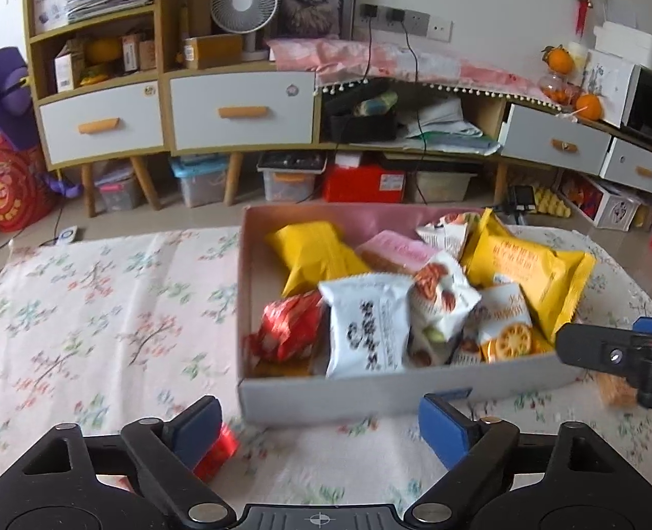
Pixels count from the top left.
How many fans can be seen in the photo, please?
There is one fan, standing on top of the furniture at the back.

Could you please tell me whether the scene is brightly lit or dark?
The scene is brightly lit.

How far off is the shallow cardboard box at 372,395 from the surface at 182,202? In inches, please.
Roughly 41.2 inches.

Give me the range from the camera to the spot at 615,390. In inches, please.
Somewhere near 8.8 inches.

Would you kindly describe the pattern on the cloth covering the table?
The cloth has a pattern of small floral sprigs on a pale background.

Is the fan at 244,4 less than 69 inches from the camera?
Yes.

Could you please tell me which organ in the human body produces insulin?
The pancreas

